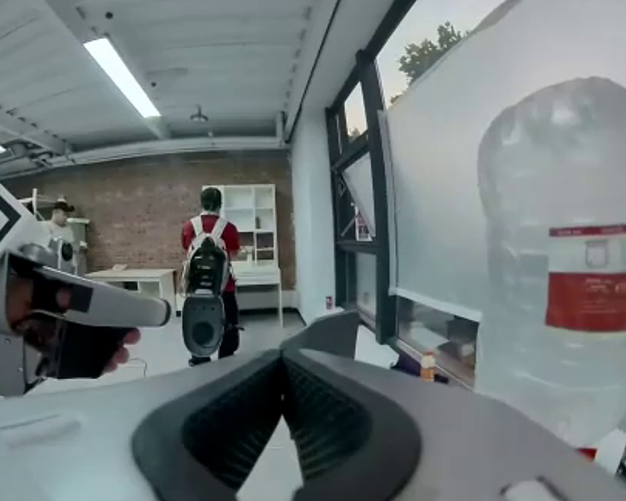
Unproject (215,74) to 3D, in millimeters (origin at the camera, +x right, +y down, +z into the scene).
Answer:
(-998, -1881, 1950)

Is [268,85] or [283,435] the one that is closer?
[283,435]

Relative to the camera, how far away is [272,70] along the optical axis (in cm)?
205.0

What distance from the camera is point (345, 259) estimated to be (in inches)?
102.17

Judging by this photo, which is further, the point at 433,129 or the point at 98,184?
the point at 98,184

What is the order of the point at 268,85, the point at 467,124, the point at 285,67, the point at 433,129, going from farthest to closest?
the point at 268,85 → the point at 285,67 → the point at 433,129 → the point at 467,124

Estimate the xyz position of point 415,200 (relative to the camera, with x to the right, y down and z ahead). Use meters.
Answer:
(0.628, -0.297, 1.370)

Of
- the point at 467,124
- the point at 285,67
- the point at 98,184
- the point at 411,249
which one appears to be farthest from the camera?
the point at 98,184

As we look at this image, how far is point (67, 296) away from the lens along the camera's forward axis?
0.11m

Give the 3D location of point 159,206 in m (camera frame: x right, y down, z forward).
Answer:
(-2.359, -0.662, 3.090)

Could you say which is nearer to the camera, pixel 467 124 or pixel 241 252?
pixel 467 124

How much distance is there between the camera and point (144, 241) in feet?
10.08

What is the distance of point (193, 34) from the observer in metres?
1.35

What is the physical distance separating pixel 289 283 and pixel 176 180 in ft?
7.94

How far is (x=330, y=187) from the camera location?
2563 millimetres

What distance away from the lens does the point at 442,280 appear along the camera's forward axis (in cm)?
119.7

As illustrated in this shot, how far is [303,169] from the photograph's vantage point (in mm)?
2736

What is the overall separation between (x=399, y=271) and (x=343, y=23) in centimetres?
183.4

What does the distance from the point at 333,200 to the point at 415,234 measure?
1.31m

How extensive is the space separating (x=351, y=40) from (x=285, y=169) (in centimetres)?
224.7

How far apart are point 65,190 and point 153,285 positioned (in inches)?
98.94

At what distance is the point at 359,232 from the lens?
2.41 metres

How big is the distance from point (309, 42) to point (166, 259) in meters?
3.40
